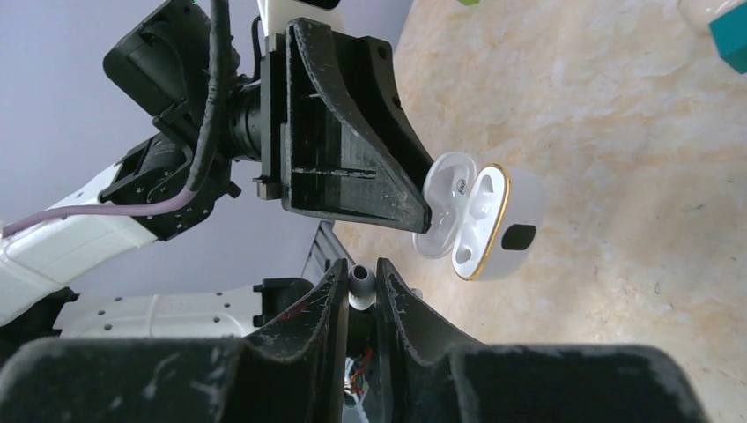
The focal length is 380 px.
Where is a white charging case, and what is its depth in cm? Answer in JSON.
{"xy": [486, 204], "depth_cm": 16.0}
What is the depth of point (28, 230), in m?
0.300
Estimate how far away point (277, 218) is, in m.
0.735
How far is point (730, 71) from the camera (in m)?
0.221
